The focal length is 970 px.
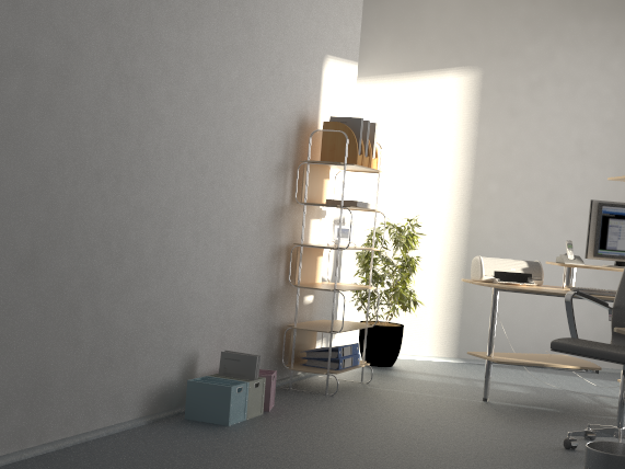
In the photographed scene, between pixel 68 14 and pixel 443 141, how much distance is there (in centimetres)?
416

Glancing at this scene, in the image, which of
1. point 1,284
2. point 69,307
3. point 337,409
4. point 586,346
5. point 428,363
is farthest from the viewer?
point 428,363

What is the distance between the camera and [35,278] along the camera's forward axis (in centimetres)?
390

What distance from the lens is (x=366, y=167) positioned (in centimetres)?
591

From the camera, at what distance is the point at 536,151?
766 cm

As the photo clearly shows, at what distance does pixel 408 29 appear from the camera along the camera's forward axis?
7.59 m

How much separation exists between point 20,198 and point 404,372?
3.75 m

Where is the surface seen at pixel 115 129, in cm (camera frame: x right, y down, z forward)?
(-85, -45, 430)

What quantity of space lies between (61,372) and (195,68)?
165 cm

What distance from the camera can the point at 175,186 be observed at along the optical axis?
4.78 meters

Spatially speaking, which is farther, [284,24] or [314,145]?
[314,145]

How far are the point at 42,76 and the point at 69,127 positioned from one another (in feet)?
0.83

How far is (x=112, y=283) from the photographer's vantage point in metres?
4.36

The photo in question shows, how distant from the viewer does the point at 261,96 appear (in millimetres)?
5506

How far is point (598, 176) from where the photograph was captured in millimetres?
7682

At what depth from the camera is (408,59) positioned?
24.9 ft

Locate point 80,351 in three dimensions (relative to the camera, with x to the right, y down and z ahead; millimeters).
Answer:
(-982, 497, 4194)

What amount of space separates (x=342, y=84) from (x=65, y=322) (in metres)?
3.06

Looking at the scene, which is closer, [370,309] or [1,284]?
[1,284]

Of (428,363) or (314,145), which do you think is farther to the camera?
(428,363)

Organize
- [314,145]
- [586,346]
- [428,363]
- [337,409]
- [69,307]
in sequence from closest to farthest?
[69,307] < [586,346] < [337,409] < [314,145] < [428,363]

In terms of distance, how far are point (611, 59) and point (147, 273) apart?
467 centimetres

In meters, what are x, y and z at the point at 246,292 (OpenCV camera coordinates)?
(-0.37, 0.33, 5.53)
